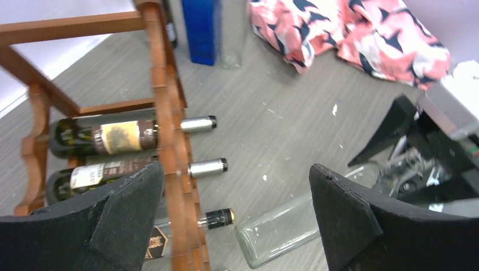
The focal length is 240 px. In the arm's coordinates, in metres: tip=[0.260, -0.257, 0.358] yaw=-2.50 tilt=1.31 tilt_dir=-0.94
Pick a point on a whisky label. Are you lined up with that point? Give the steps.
Whisky label: pixel (159, 240)
Going straight down, the gripper lands at: (228, 220)
Error right in the picture ≈ -0.107 m
Error up in the picture ≈ -0.033 m
Picture right, in the arm's axes = (cos(yaw), sin(yaw)) = (cos(-2.50), sin(-2.50)) = (-0.801, -0.598)
Picture up, in the arm's axes = (-sin(yaw), cos(yaw)) = (0.598, -0.801)
Move = error right · picture right + error up · picture up = -0.107 · (-0.801, -0.598) + (-0.033) · (0.598, -0.801) = (0.066, 0.090) m
Target = tip + move = (0.260, -0.257) + (0.066, 0.090) = (0.326, -0.167) m
Length of the move = √(0.066² + 0.090²) = 0.112 m
Lined up (within 0.02 m)? 0.112 ≥ 0.02, so no
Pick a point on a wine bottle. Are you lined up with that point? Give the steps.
Wine bottle: pixel (70, 182)
Going straight down, the gripper lands at: (228, 220)
Error right in the picture ≈ -0.247 m
Error up in the picture ≈ 0.049 m
Picture right, in the arm's axes = (cos(yaw), sin(yaw)) = (cos(-2.50), sin(-2.50)) = (-0.801, -0.598)
Picture up, in the arm's axes = (-sin(yaw), cos(yaw)) = (0.598, -0.801)
Move = error right · picture right + error up · picture up = -0.247 · (-0.801, -0.598) + 0.049 · (0.598, -0.801) = (0.227, 0.108) m
Target = tip + move = (0.260, -0.257) + (0.227, 0.108) = (0.487, -0.149) m
Length of the move = √(0.227² + 0.108²) = 0.251 m
Lined up (within 0.02 m)? 0.251 ≥ 0.02, so no
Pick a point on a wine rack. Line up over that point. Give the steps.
Wine rack: pixel (147, 19)
Going straight down, the gripper lands at: (228, 220)
Error right in the picture ≈ -0.105 m
Error up in the picture ≈ 0.205 m
Picture right, in the arm's axes = (cos(yaw), sin(yaw)) = (cos(-2.50), sin(-2.50)) = (-0.801, -0.598)
Picture up, in the arm's axes = (-sin(yaw), cos(yaw)) = (0.598, -0.801)
Move = error right · picture right + error up · picture up = -0.105 · (-0.801, -0.598) + 0.205 · (0.598, -0.801) = (0.207, -0.101) m
Target = tip + move = (0.260, -0.257) + (0.207, -0.101) = (0.467, -0.358) m
Length of the move = √(0.207² + (-0.101)²) = 0.230 m
Lined up already (within 0.02 m)? 0.230 ≥ 0.02, so no
